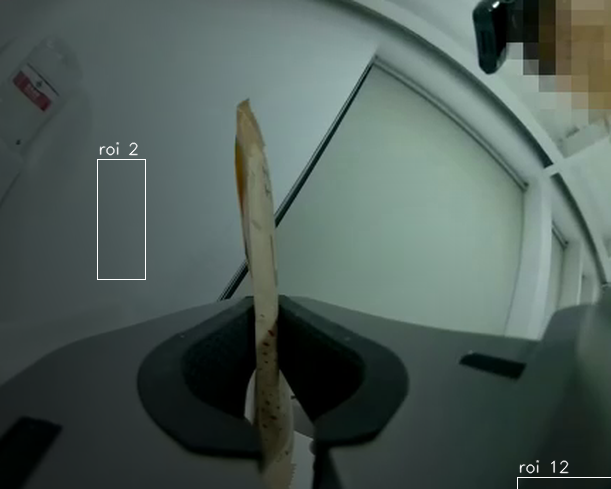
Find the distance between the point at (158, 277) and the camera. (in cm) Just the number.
54.4
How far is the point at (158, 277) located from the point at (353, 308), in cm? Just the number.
69.4
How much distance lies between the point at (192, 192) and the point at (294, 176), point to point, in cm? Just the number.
33.9
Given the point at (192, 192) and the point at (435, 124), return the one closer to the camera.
point at (192, 192)
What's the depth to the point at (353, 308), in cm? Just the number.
84.6
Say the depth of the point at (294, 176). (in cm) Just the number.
68.6
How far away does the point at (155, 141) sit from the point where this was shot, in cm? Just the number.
57.1
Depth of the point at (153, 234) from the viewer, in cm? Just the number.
55.1
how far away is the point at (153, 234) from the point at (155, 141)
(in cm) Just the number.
34.3
